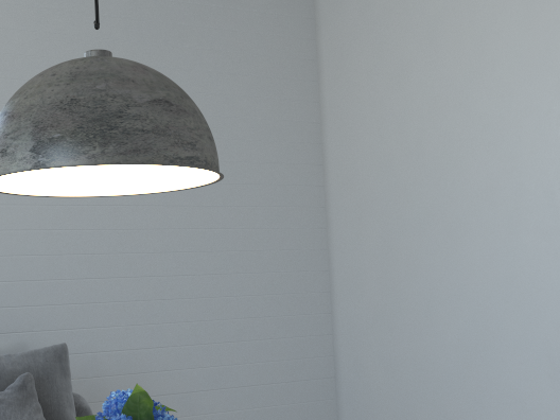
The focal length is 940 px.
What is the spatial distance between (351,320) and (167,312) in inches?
50.6

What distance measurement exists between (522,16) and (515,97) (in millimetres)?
421

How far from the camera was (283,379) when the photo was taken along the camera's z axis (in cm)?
626

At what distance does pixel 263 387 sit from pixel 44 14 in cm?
274

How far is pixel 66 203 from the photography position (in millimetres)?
5578

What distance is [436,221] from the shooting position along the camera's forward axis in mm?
5643

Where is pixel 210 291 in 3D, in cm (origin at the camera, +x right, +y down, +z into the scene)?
(-45, 52, 604)

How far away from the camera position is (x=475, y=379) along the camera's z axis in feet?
17.6

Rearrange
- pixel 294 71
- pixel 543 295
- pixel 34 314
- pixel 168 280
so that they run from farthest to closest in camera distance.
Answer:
pixel 294 71 > pixel 168 280 > pixel 34 314 > pixel 543 295

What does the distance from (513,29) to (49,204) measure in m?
2.80

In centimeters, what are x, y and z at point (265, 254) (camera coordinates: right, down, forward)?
(-10, 30, 629)

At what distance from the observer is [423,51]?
576 cm

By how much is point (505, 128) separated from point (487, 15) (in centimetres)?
65

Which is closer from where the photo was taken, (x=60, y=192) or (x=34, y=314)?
(x=60, y=192)

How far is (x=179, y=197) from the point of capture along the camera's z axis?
599cm

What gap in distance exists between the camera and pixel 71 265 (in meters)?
5.55

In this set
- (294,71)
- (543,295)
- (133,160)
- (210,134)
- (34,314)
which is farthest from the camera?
(294,71)

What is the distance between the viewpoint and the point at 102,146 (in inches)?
81.1

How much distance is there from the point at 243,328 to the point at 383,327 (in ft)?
2.98

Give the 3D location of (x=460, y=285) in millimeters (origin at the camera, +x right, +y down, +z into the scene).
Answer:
(1040, 439, 5462)

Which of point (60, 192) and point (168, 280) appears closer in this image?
point (60, 192)

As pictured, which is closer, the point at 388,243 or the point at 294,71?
the point at 388,243

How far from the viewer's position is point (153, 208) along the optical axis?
5.88 metres
